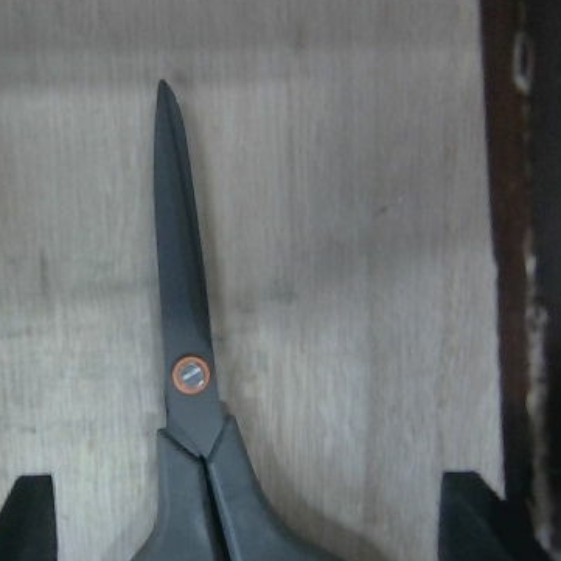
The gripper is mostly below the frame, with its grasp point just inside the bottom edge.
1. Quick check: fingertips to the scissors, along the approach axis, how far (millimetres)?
Roughly 45mm.
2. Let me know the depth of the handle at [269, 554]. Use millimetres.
Roughly 207mm.
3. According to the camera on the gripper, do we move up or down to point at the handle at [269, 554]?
Down.
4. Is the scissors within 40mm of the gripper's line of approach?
Yes.
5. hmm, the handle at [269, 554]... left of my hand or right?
Right.
